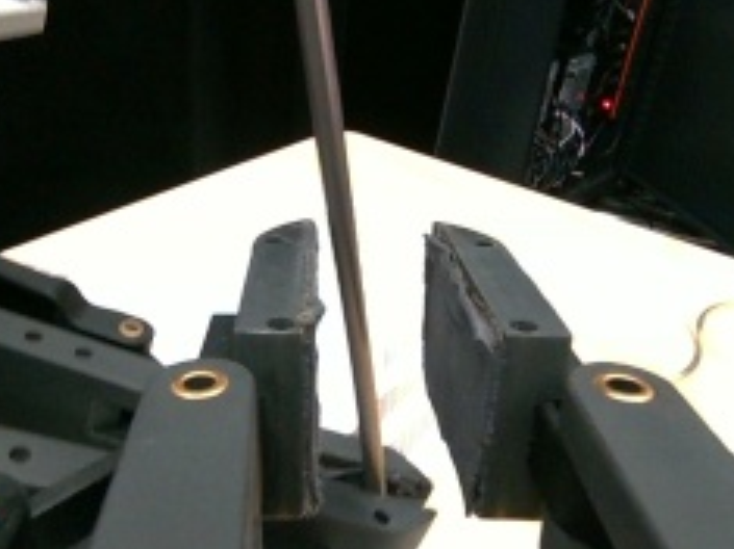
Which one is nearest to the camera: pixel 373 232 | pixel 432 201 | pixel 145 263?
pixel 145 263

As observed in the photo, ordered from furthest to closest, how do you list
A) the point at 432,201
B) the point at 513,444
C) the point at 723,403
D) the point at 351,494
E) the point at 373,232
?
the point at 432,201, the point at 373,232, the point at 723,403, the point at 351,494, the point at 513,444

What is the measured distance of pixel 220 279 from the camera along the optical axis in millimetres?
426

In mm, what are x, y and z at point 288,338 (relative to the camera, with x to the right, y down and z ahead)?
(-9, 7, 78)

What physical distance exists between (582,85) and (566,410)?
6.426 ft

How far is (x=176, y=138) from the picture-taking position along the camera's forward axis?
4.713 ft

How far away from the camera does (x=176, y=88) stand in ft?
4.54

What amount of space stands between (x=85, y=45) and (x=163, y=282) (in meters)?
0.99

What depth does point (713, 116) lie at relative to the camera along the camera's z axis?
5.492ft

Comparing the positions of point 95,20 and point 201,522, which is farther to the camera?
point 95,20

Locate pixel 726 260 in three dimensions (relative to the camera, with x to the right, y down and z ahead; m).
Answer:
(0.261, -0.011, 0.516)

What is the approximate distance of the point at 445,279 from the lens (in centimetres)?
10.3

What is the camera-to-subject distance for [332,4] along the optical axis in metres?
1.43

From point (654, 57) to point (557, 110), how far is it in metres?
0.31

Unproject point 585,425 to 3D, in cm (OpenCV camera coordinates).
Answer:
(2.1, 1.5, 6.9)

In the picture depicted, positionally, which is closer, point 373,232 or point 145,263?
point 145,263

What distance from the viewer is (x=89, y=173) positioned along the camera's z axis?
1.33 meters

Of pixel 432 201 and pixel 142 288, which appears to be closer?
pixel 142 288

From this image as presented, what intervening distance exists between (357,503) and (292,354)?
0.06 metres

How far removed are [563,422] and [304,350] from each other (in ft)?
0.10

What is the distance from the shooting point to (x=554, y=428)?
0.08 metres

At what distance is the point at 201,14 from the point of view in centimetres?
134.8

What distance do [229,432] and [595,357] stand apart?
0.37m
